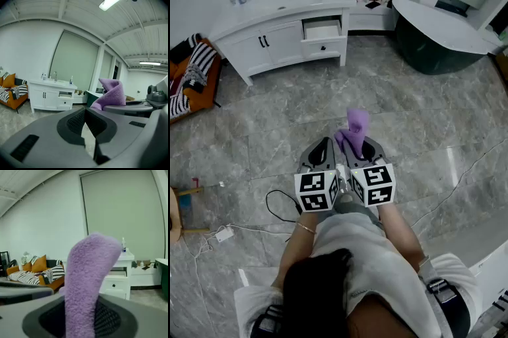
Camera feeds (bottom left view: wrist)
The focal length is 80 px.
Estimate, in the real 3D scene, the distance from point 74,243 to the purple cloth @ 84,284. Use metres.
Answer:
approx 1.62 metres
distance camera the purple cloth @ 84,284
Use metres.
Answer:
Looks like 0.08 metres.
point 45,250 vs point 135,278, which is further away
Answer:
Point 45,250, I'd say.
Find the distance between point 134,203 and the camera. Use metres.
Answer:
1.32 metres, roughly.
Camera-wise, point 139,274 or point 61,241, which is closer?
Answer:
The closer one is point 139,274.
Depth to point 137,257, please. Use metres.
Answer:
It's 1.52 metres away.
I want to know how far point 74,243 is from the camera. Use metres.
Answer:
1.67 metres or so.
